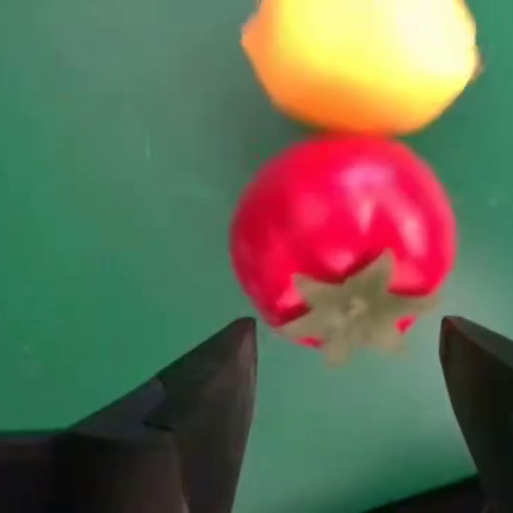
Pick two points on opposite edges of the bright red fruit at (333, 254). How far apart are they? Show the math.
Physical size ≈ 6.3 cm
Opposite edges: (287, 336), (397, 143)
Size in the image = sqrt((397 - 287)^2 + (336 - 143)^2) = 222 px
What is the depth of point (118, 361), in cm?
21.2
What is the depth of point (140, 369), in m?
0.212
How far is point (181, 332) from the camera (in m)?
0.204
